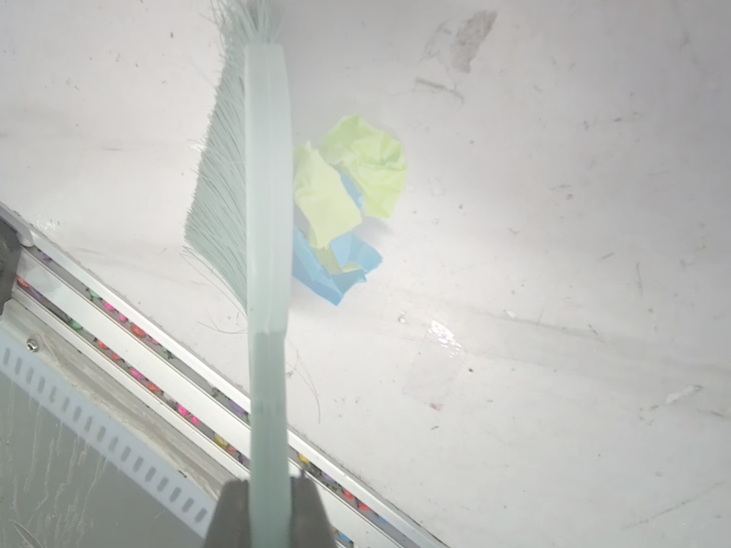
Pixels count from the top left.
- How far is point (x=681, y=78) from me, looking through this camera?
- 154 millimetres
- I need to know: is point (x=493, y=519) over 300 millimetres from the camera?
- no
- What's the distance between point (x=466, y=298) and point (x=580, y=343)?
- 44 millimetres
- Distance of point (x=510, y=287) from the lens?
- 187 millimetres
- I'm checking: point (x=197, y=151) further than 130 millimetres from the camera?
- yes
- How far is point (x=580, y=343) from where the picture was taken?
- 192 millimetres
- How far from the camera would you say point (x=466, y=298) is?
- 192 millimetres
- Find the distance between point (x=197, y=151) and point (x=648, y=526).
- 249 millimetres
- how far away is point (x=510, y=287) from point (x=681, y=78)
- 79 millimetres
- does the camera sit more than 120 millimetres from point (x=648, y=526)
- yes
